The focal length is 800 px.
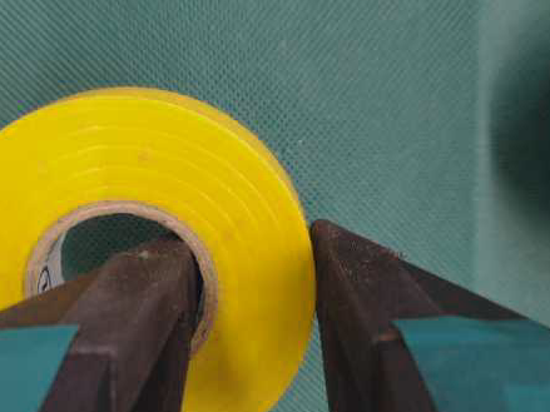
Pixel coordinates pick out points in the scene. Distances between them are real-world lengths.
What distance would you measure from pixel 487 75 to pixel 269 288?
0.082m

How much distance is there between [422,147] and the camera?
193 mm

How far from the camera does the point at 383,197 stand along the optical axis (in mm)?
195

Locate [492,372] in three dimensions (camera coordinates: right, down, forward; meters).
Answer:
(0.024, 0.018, 0.089)

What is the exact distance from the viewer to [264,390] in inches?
5.97

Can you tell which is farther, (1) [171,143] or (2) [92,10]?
(2) [92,10]

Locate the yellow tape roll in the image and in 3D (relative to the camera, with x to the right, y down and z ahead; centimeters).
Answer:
[127,188], at (-2.6, -0.3, 13.8)

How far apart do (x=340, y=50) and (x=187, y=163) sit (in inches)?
2.59

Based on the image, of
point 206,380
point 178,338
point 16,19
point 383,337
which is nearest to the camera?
point 383,337

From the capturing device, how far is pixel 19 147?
134 millimetres

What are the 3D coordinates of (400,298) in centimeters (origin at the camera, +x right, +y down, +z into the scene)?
(1.8, 1.3, 11.4)

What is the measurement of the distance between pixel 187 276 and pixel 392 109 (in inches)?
3.08

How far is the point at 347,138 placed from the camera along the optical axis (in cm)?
19.2

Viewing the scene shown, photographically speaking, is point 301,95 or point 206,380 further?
point 301,95

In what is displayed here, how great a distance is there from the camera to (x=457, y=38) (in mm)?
188

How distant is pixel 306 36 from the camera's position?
187 mm

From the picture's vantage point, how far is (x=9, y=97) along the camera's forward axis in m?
0.188

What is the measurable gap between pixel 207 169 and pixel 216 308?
0.087ft
